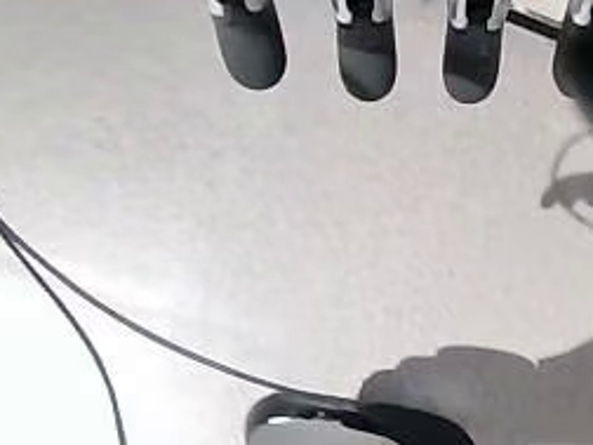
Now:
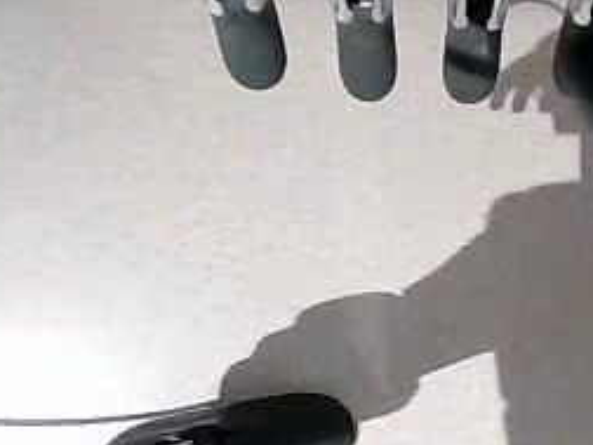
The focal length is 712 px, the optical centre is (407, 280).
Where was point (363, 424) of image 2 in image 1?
out of view
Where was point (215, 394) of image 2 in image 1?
[356, 391]
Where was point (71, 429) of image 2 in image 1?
[229, 377]
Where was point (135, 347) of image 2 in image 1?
[311, 323]
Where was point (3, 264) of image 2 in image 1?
[231, 214]
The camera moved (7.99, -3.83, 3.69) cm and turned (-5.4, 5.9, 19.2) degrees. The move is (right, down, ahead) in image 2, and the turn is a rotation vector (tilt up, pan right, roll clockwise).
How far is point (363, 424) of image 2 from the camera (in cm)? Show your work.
In image 1: out of view, so can't triangulate
Depth ≈ 61.4 cm
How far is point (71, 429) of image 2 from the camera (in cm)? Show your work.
In image 1: (229, 377)
Lens distortion: small
Corrected for the turn = (229, 377) rotated by (5.4, -5.9, -19.2) degrees = (185, 378)
Parallax in x = 185 − 71 = 114 px
Pixels from centre = 185 − 407 = -222 px
Depth = (focal length × move right − pixels from centre × move ahead) ÷ parallax = (712 × 7.99 − (-222) × 3.69) ÷ 114 = (5688.88 − (-819.18)) ÷ 114 = 6508.06 ÷ 114 = 57.1 cm
